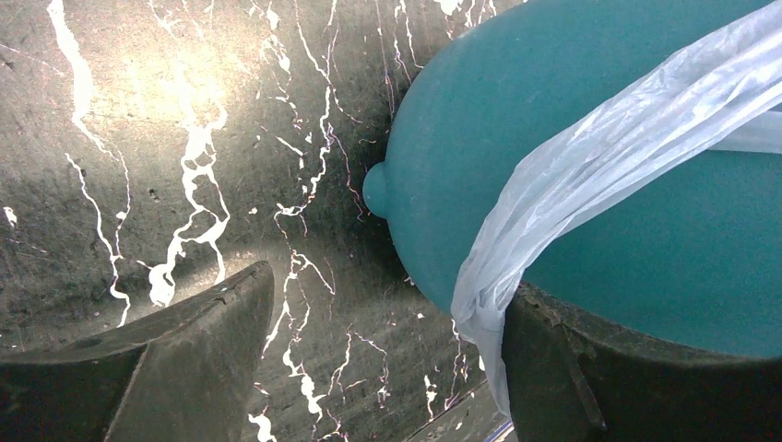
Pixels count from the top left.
Q1. Give the straight-line distance between the round teal plastic bin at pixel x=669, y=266 and the tool tip. Measure in cm.
A1. 9.1 centimetres

Q2. How far left/right must the TCP travel to sit in line with the thin translucent light-blue plastic bag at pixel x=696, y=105 in cm?
A2. 7.6 centimetres to the right

Q3. distance camera the thin translucent light-blue plastic bag
Measure in cm.
A3. 9.3 centimetres

